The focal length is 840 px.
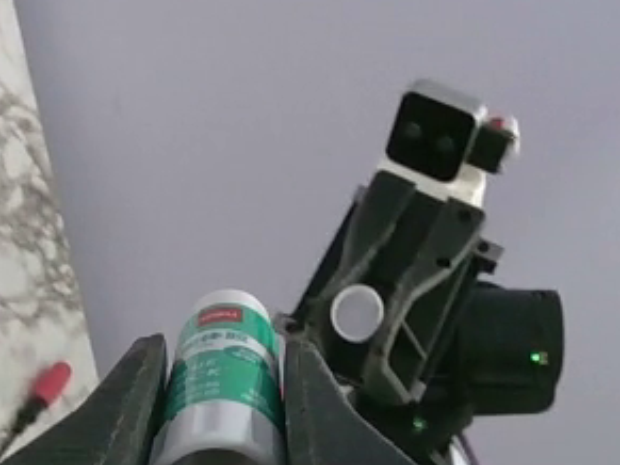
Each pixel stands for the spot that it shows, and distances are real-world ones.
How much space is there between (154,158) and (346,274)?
0.566m

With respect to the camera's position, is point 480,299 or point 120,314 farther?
point 120,314

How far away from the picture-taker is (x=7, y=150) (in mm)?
783

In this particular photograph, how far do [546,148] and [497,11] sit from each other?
0.141 m

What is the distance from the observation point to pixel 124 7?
87.9 cm

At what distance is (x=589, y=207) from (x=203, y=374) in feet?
2.518

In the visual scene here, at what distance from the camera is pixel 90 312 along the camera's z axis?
36.09 inches

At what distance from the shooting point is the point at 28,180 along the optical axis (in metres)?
0.817

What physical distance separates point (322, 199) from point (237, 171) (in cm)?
9.5

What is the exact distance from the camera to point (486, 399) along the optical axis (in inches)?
18.49

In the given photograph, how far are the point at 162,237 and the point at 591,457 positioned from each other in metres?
0.501

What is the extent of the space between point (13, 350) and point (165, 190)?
0.250m

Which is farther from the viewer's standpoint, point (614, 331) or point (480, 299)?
point (614, 331)

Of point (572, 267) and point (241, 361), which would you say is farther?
point (572, 267)

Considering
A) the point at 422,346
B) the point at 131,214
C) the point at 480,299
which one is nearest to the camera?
the point at 422,346

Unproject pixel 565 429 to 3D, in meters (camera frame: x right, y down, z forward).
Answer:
(0.261, 0.202, 0.863)

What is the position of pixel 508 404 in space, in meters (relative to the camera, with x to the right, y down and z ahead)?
(0.111, 0.096, 0.473)

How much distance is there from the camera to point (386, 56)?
84.7 centimetres

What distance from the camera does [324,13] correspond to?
0.851 metres

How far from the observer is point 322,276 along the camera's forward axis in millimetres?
420

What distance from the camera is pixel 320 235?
0.875m

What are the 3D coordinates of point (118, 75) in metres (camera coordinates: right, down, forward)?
(-0.206, -0.167, 0.887)

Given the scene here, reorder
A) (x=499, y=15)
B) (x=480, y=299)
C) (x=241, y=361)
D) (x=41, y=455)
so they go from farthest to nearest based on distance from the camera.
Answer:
1. (x=499, y=15)
2. (x=480, y=299)
3. (x=241, y=361)
4. (x=41, y=455)
